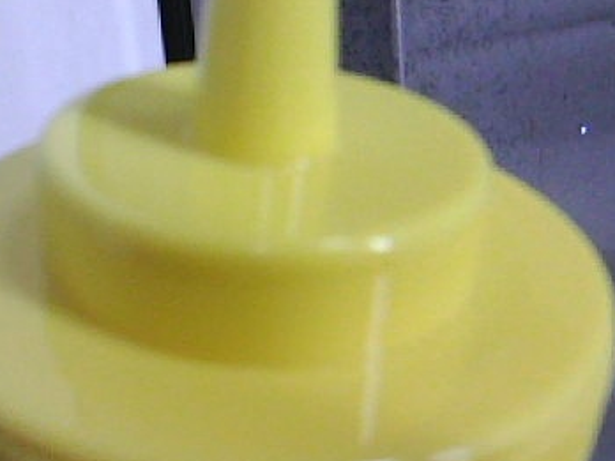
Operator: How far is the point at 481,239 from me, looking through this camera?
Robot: 7.3 cm
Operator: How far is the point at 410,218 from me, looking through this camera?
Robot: 6.3 cm
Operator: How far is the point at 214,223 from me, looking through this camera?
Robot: 6.0 cm
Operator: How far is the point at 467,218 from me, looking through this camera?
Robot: 6.7 cm
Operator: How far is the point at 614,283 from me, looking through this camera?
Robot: 58.2 cm
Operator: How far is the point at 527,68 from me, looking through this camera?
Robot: 40.5 cm
